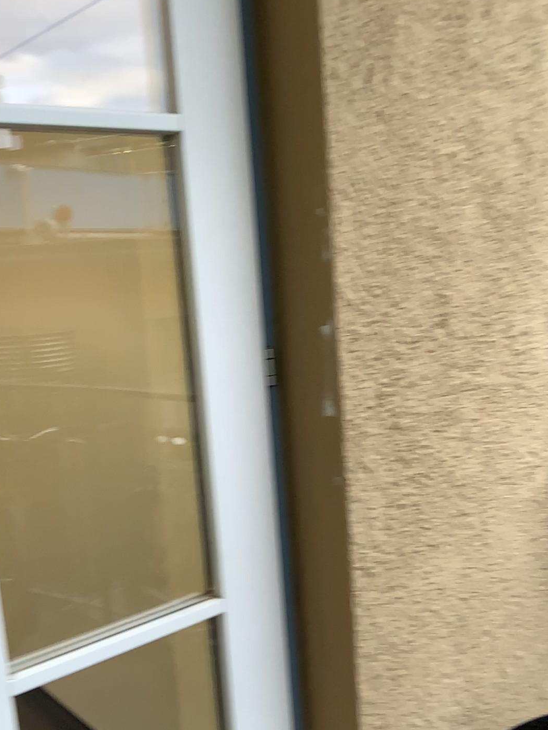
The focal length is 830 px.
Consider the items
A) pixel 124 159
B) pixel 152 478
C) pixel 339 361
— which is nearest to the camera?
pixel 339 361

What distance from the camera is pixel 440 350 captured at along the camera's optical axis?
150 cm

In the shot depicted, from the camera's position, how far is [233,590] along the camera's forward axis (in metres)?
1.41

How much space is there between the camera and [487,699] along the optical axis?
65.6 inches

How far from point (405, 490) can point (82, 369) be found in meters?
1.18

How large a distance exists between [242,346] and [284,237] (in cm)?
19

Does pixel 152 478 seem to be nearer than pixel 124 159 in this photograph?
No

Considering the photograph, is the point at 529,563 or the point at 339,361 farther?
the point at 529,563

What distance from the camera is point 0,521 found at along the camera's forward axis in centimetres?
296

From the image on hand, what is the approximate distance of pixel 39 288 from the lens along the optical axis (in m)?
2.48

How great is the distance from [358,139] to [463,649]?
99 centimetres

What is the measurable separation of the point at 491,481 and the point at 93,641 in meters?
0.82

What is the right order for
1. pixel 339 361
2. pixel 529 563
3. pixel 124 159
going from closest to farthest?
pixel 339 361
pixel 529 563
pixel 124 159

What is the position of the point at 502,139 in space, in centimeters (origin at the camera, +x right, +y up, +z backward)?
(43, 42, -157)

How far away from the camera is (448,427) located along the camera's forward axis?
1525 millimetres

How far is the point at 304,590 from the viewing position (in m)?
1.47

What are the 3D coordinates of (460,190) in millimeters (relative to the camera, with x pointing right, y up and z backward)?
(336, 315, -1500)

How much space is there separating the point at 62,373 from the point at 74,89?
80 centimetres

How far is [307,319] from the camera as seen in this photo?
137 cm

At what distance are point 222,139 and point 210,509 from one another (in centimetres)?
60

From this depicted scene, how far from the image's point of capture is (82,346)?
2314 mm

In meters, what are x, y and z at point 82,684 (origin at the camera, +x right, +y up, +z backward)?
(-0.62, -1.04, -2.67)
